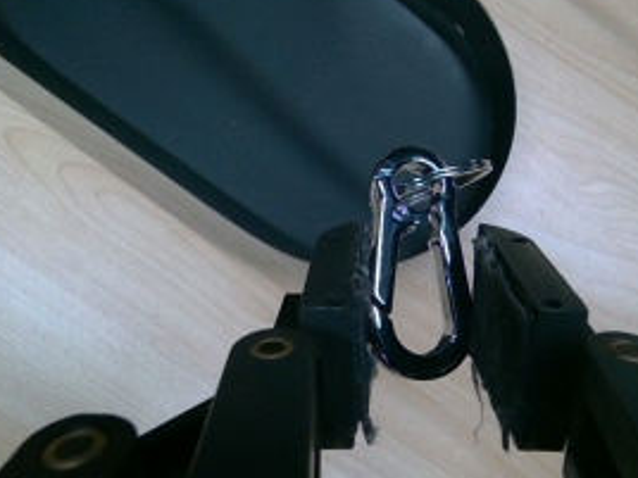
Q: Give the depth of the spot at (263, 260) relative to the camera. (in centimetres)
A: I'd estimate 25.9 cm.
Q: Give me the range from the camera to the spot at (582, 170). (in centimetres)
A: About 26.4 cm from the camera.
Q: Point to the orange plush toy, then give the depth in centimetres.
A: This photo doesn't show any orange plush toy.
